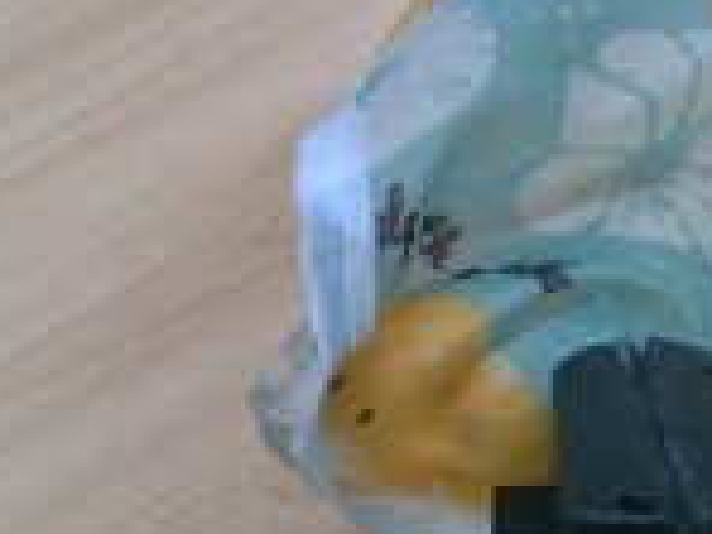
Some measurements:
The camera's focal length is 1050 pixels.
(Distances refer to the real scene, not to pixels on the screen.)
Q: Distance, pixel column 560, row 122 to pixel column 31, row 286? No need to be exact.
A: 0.13 m
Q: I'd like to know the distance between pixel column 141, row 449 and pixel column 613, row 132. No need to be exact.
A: 0.11 m
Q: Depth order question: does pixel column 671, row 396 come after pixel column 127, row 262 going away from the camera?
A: No
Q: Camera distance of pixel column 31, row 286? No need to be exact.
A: 0.23 m
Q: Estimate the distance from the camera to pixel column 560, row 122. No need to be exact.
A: 0.13 m
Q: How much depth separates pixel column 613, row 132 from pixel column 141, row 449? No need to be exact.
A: 0.06 m
